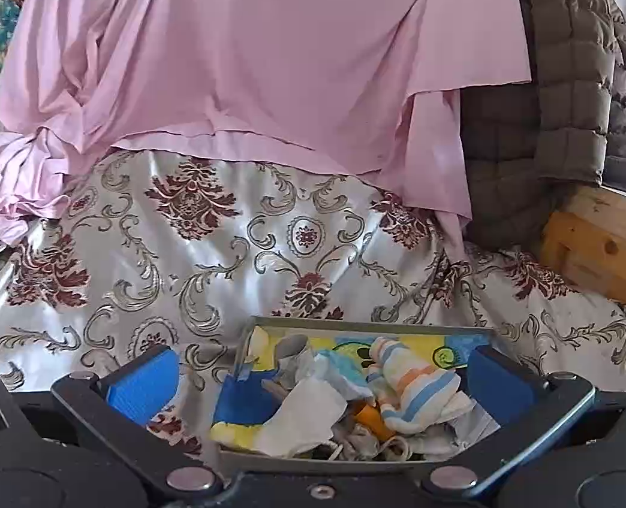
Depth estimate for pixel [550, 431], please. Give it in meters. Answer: About 0.070 m.
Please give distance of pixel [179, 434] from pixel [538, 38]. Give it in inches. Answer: About 35.5 in.
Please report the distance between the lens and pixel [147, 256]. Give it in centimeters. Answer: About 62.5 cm.
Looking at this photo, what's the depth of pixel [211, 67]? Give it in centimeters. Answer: About 96.1 cm.
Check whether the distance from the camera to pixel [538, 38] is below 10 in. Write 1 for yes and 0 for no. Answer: 0
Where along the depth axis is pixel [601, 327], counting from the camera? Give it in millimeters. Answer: About 541 mm.
